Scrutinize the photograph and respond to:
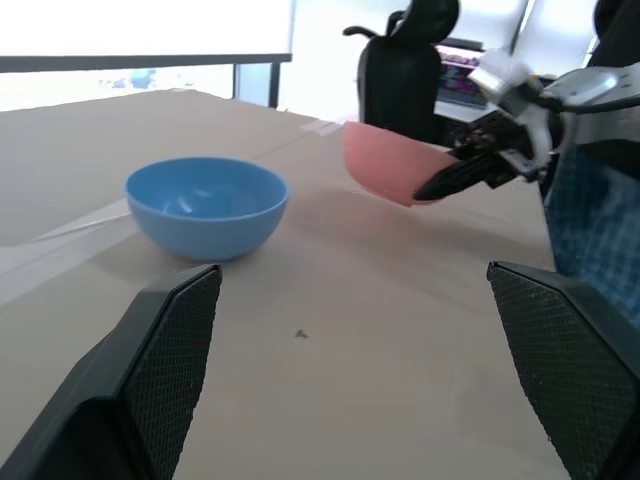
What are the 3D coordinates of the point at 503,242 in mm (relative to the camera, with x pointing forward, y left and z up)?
(419, -196, -1)

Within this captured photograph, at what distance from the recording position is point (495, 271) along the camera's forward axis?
100 millimetres

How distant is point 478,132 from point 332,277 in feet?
0.657

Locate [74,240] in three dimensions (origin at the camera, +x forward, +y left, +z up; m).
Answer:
(0.333, 0.209, 0.001)

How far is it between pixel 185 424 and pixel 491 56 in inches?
14.34

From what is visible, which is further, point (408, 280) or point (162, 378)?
point (408, 280)

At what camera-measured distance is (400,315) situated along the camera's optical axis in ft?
0.968

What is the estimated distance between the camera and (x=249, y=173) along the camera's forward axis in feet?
1.215

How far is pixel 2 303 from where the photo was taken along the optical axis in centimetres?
26.1

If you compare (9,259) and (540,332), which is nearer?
(540,332)

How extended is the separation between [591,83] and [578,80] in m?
0.014

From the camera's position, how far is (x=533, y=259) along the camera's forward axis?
39.4 centimetres

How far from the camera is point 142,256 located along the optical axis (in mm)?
321

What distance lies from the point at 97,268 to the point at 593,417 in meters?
0.324

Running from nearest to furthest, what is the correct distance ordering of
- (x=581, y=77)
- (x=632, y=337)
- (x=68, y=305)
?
(x=632, y=337), (x=68, y=305), (x=581, y=77)

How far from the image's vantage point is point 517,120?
348 mm

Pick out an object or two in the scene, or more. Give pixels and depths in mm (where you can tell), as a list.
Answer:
- dark chair (405, 70)
- blue bowl (206, 206): 371 mm
- held pink bowl (389, 169)

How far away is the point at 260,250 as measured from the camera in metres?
0.348
